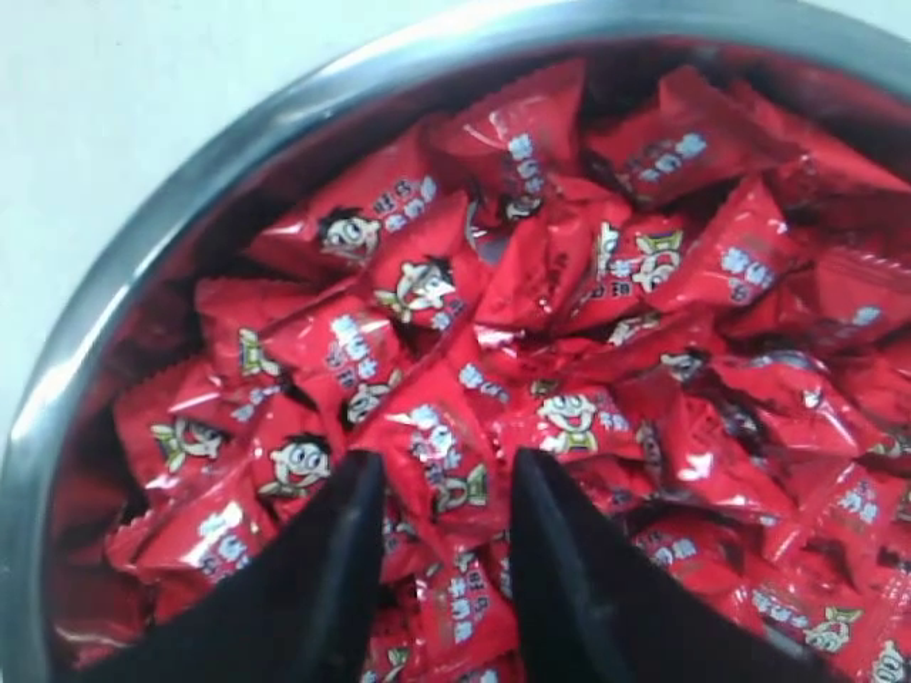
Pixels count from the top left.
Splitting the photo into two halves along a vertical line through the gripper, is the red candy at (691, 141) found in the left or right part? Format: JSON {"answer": "right"}
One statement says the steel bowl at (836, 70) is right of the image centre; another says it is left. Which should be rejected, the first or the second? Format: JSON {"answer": "the second"}
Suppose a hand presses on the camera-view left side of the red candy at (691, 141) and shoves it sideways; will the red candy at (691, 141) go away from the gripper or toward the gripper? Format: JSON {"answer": "away from the gripper"}
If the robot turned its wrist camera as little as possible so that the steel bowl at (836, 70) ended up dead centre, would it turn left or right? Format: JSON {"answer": "right"}
